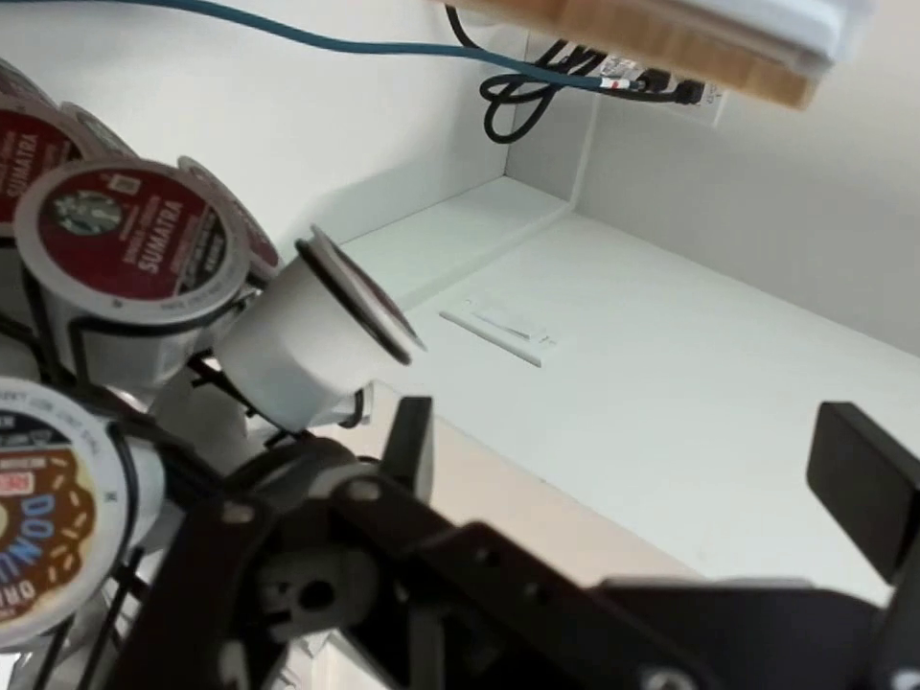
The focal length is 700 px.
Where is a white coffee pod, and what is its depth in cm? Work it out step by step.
Location: (128, 236)
Edge pixels: (27, 194), (204, 327)
Apparent span = √((204 − 27)² + (327 − 194)²) = 221 px
True span ≈ 5.0 cm
Depth = focal length × true span / apparent span = 700 × 5.0 / 221 = 15.8 cm
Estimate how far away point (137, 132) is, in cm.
45.5
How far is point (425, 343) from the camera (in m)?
0.630
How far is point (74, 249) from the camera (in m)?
0.159
